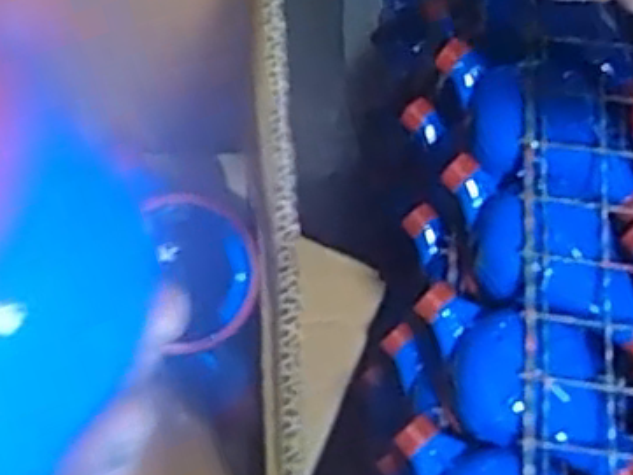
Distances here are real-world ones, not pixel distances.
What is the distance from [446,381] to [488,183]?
126 millimetres

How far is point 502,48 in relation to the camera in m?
0.680

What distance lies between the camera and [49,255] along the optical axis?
0.220 metres

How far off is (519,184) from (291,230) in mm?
299

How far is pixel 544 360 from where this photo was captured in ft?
1.925

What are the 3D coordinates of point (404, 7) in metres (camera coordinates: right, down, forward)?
(0.089, -0.235, 1.057)

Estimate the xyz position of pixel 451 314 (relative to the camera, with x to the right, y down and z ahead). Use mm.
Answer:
(80, 45, 627)

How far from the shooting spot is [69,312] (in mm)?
219

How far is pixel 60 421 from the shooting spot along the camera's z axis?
0.216 meters

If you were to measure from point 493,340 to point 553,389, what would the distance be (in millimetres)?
42

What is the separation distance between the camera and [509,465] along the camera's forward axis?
0.578 m

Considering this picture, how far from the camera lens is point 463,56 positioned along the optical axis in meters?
0.670

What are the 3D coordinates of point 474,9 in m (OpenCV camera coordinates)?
(0.109, -0.158, 0.719)

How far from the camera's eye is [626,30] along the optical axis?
0.663 metres

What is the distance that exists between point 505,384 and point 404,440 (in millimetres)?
67

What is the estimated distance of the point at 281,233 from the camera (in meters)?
0.365
